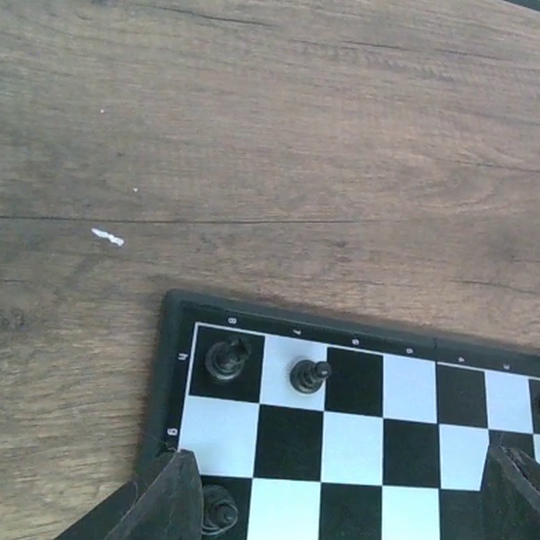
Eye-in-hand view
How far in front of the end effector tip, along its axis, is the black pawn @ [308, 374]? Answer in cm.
~13.2 cm
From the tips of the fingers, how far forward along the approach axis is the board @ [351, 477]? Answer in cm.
~11.6 cm
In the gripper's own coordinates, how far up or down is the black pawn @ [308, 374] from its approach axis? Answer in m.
0.067 m down
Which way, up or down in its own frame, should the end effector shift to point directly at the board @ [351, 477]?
down
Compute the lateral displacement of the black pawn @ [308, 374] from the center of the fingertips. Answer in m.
0.015 m to the left
